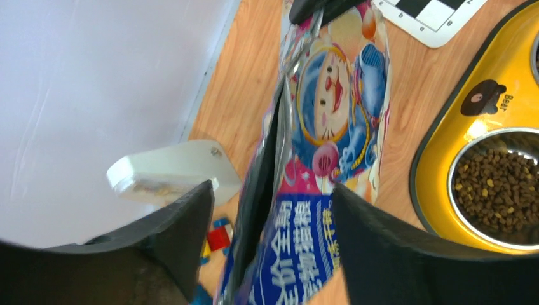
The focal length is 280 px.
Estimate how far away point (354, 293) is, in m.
0.106
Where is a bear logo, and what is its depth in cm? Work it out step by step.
Position in the image: (482, 98)
Opposite edges: (476, 115), (491, 79)
Size in pixels = sqrt((491 - 476)^2 + (115 - 79)^2) = 39 px
Real size ≈ 4.8 cm
Depth = focal length * real size / size in pixels = 280 * 4.8 / 39 = 34.5 cm
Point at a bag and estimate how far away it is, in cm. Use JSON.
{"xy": [319, 150], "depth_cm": 23.3}
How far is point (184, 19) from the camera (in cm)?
44.5
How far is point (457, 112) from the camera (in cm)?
35.9
